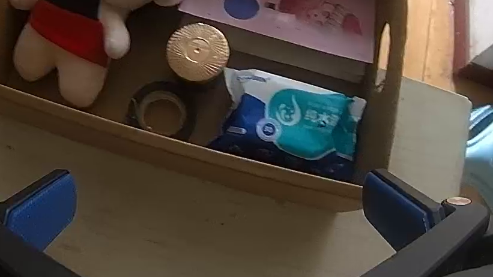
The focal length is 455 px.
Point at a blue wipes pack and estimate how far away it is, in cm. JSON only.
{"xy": [297, 130], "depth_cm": 36.8}
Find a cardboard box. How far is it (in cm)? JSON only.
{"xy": [104, 122], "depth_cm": 30.9}
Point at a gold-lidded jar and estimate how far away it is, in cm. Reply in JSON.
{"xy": [197, 49], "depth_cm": 40.1}
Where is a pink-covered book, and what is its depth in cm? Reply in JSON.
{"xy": [286, 3], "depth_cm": 43.4}
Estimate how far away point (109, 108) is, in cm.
42.0
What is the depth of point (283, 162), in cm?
36.8
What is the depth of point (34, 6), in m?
0.402
